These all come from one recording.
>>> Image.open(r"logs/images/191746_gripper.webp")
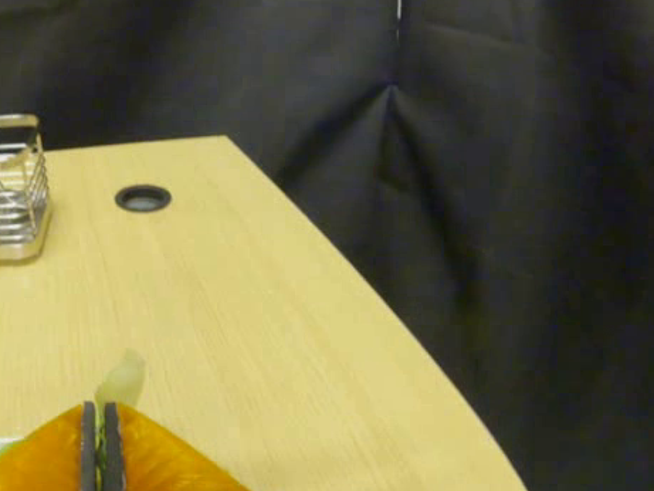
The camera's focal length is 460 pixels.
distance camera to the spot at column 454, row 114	70.5 centimeters.
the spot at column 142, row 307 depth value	30.6 centimeters.
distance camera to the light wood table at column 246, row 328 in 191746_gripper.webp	31.3 centimeters.
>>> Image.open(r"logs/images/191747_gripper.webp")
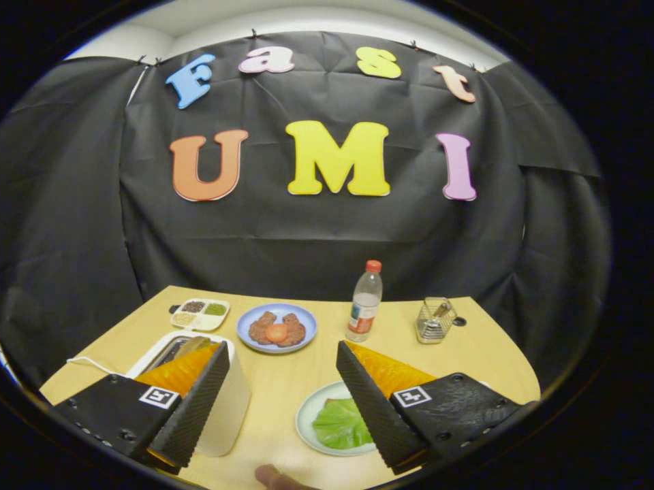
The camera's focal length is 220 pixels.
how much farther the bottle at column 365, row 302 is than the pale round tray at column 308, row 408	19.7 centimeters.
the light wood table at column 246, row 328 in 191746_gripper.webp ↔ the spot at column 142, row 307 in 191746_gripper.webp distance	7.7 centimeters.
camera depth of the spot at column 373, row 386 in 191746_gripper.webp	28.9 centimeters.
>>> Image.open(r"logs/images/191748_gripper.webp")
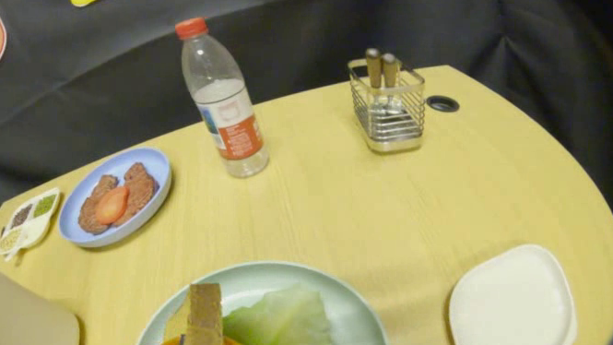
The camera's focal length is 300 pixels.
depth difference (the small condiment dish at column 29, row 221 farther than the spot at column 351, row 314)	14.9 centimeters.
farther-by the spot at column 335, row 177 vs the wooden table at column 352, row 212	5.4 centimeters.
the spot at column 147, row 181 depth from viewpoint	38.2 centimeters.
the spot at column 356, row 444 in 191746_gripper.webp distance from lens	24.4 centimeters.
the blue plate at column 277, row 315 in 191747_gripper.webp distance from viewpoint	56.5 centimeters.
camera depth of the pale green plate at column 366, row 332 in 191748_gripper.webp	18.7 centimeters.
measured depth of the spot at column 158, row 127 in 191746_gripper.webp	68.5 centimeters.
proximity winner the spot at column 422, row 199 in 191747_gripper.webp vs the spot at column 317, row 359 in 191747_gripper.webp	The spot at column 317, row 359 in 191747_gripper.webp.
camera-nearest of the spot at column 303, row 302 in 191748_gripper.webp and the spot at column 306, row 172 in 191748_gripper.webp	The spot at column 303, row 302 in 191748_gripper.webp.
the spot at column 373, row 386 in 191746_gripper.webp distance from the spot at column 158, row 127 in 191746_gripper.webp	59.7 centimeters.
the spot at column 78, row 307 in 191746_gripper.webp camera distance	28.5 centimeters.
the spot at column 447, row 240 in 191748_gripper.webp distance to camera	27.2 centimeters.
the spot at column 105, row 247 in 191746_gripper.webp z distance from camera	35.9 centimeters.
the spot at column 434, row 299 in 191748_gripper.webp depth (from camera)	22.1 centimeters.
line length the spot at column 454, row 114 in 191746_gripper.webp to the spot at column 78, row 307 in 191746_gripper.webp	64.4 centimeters.
